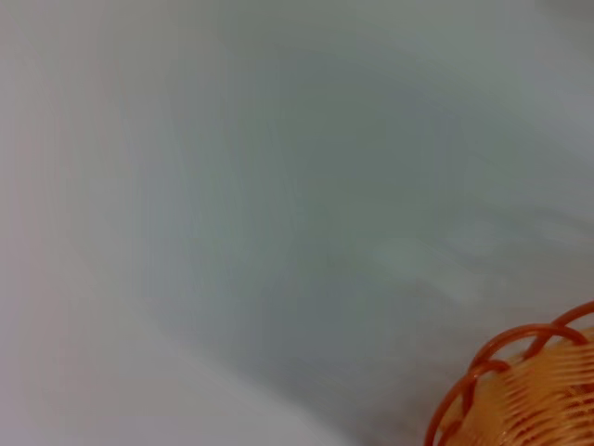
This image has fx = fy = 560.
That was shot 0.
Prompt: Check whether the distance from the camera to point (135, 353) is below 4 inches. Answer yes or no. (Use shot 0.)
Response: No

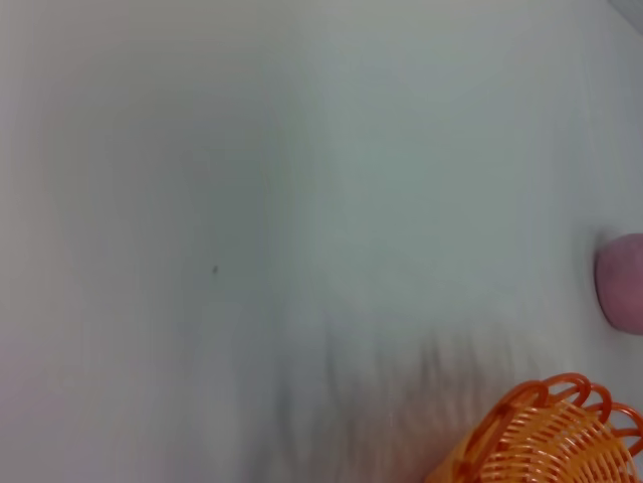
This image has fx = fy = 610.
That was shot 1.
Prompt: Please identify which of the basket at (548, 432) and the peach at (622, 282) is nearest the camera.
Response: basket

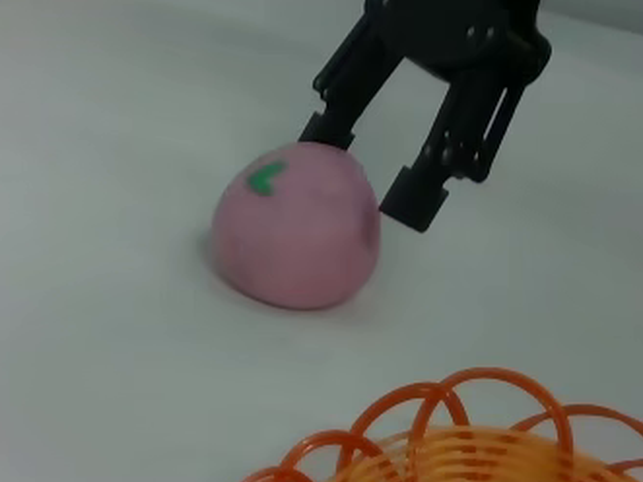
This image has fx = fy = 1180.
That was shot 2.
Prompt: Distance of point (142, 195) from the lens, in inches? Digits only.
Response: 19.1

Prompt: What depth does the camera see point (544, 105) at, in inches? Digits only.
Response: 25.2

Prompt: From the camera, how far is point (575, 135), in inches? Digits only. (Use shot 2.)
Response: 24.1

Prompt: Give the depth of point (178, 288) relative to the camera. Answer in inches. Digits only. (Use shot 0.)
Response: 9.2

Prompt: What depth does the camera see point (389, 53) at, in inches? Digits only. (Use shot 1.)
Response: 10.7

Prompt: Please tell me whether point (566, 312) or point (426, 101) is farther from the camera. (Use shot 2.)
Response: point (426, 101)

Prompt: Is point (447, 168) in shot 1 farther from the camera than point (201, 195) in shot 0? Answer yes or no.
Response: Yes

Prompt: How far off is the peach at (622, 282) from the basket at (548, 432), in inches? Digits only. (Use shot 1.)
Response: 6.6

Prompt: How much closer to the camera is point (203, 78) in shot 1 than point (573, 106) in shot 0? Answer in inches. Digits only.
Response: 2.0

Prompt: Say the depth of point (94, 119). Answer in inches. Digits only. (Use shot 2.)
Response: 21.3

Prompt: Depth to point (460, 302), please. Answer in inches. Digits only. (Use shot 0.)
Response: 8.8

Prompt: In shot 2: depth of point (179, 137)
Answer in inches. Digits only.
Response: 21.3

